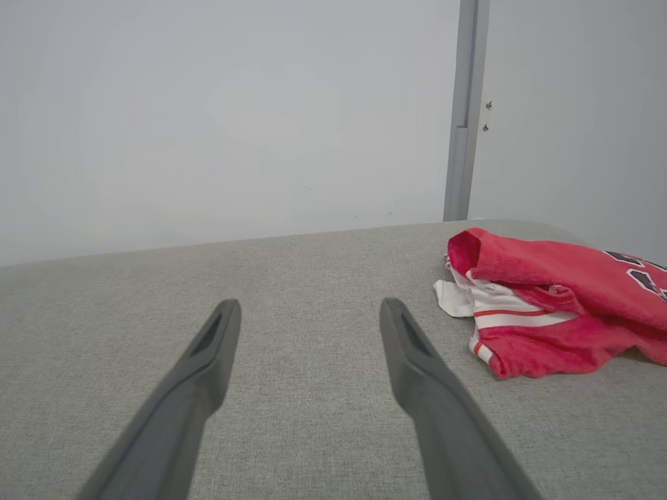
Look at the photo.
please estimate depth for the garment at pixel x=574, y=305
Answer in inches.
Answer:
Approximately 10.3 in
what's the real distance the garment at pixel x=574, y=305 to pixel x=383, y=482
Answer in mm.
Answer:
Approximately 183 mm
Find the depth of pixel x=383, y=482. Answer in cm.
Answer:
Approximately 20.5 cm
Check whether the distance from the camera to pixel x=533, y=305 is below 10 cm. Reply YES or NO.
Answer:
NO
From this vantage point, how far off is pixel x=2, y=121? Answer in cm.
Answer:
Approximately 53.7 cm
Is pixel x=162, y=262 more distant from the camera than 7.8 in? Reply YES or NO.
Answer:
YES
